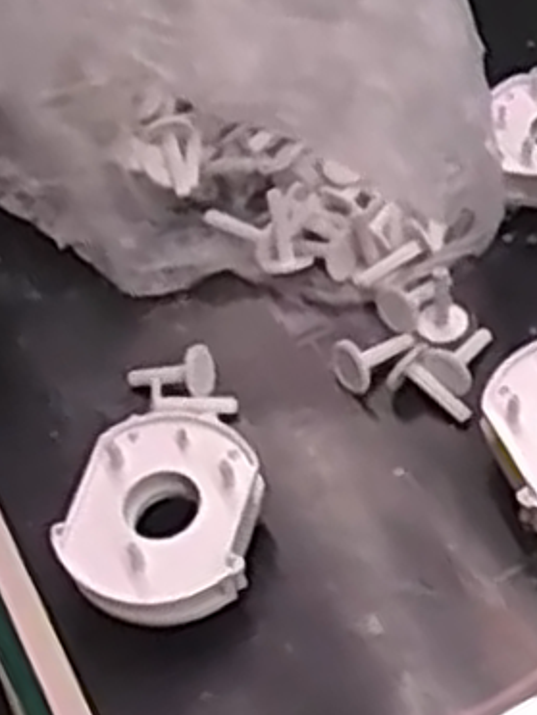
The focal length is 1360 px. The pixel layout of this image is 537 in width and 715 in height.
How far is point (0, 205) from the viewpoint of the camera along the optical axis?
1.825 feet

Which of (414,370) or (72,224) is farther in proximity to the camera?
(72,224)

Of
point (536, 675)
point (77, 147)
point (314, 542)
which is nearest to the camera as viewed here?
point (536, 675)

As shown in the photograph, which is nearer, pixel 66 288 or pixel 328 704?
pixel 328 704

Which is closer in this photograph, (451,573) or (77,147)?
(451,573)

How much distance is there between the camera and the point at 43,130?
21.39 inches

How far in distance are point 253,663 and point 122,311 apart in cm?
16.9

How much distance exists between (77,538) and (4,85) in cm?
18.0

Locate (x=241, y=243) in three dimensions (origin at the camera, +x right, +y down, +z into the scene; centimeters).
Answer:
(-1.1, -4.6, 55.5)

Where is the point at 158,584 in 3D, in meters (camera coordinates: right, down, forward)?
(-0.035, 0.074, 0.442)

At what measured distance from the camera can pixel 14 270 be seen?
0.58 meters

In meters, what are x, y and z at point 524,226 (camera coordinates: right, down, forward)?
(0.104, -0.053, 0.547)

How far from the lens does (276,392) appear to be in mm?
557

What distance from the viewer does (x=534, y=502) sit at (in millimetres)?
441

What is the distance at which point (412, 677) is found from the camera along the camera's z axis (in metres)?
0.44

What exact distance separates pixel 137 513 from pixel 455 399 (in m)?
0.12

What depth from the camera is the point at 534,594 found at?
1.487 feet

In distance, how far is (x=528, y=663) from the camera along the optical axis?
0.44m

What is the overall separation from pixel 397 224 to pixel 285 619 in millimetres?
170

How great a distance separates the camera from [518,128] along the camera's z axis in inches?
21.69

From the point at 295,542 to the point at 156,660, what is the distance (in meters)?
0.06

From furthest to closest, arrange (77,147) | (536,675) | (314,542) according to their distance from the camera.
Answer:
1. (77,147)
2. (314,542)
3. (536,675)

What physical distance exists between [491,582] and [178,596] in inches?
4.19
